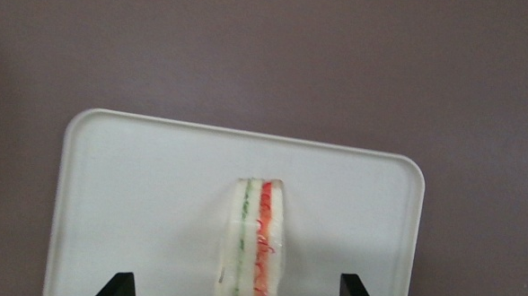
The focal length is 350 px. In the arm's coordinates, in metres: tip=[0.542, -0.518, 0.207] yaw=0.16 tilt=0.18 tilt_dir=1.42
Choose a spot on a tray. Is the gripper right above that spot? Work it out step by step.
Tray: at (130, 189)
Going straight down, the gripper lands at: (243, 226)
Gap right in the picture: about -0.118 m
Gap up in the picture: about 0.031 m
Picture right, in the arm's axes = (cos(yaw), sin(yaw)) = (cos(0.16), sin(0.16)) = (0.987, 0.159)
Picture up, in the arm's axes = (-sin(yaw), cos(yaw)) = (-0.159, 0.987)
Move = gap right * picture right + gap up * picture up = -0.118 * (0.987, 0.159) + 0.031 * (-0.159, 0.987) = (-0.121, 0.012) m
Goal = tip + move = (0.542, -0.518) + (-0.121, 0.012) = (0.421, -0.506) m
Distance to move = sqrt((-0.121)^2 + 0.012^2) = 0.122 m
Lined up (within 0.02 m)? 0.122 >= 0.02, so no
